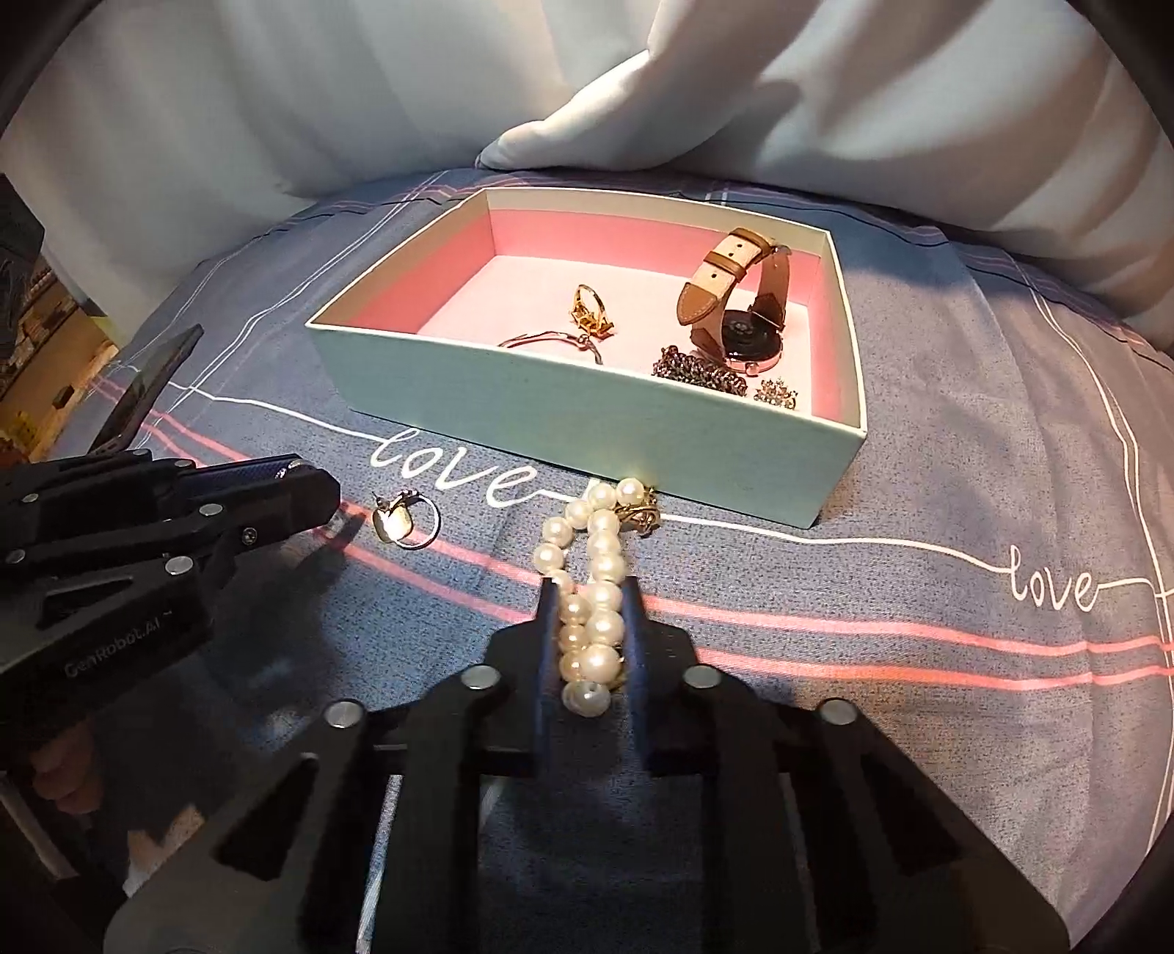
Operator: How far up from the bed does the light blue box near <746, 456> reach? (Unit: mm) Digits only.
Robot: 45
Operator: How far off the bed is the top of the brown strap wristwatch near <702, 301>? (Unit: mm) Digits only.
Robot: 50
